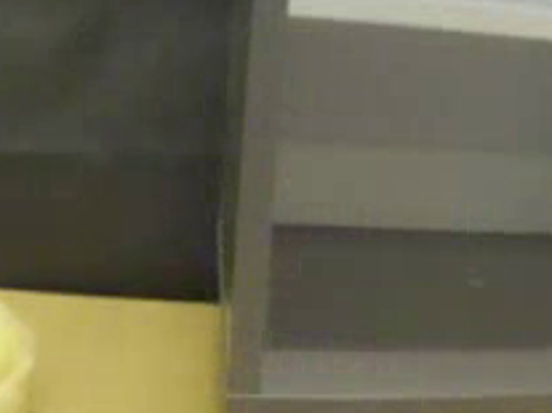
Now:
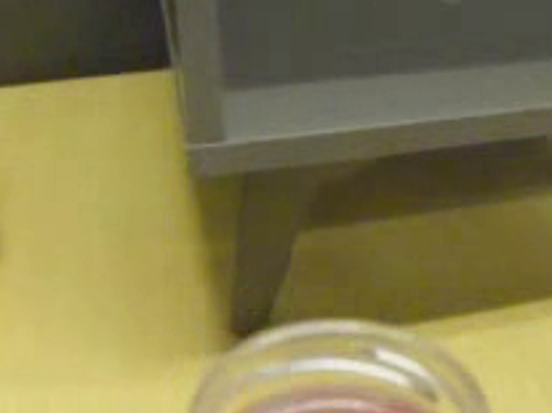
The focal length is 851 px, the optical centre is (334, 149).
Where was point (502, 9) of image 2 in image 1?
[521, 291]
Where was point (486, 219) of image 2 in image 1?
out of view
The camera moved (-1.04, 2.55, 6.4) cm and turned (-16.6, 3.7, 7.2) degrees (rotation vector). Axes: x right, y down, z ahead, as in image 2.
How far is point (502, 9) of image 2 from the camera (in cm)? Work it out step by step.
In image 1: (521, 291)
Lens distortion: too large to triangulate
Depth ≈ 48.6 cm
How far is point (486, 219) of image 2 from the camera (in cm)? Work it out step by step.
In image 1: out of view, so can't triangulate
Depth ≈ 52.4 cm
